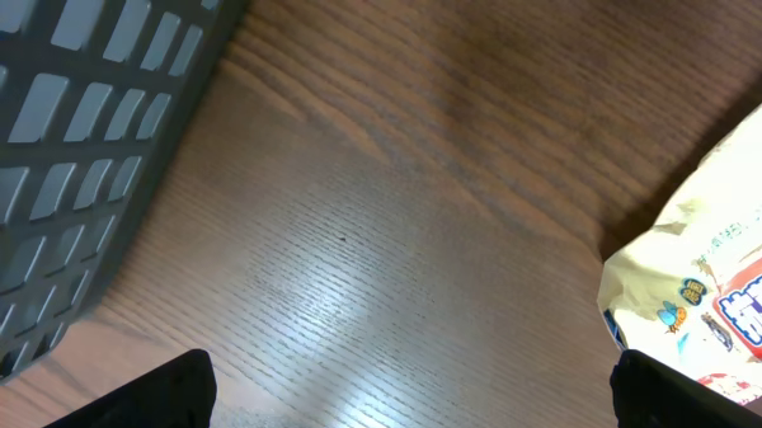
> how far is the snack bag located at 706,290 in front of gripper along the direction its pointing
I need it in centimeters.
11.1 centimeters
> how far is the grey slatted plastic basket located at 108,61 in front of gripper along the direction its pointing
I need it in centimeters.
9.4 centimeters
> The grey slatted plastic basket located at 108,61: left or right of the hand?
Left
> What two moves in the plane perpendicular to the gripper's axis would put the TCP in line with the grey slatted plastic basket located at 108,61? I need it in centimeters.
11.2 centimeters left and 6.2 centimeters up
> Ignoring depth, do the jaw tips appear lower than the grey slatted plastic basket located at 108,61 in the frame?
Yes
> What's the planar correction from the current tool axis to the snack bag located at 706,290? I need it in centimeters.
15.9 centimeters right and 5.2 centimeters down
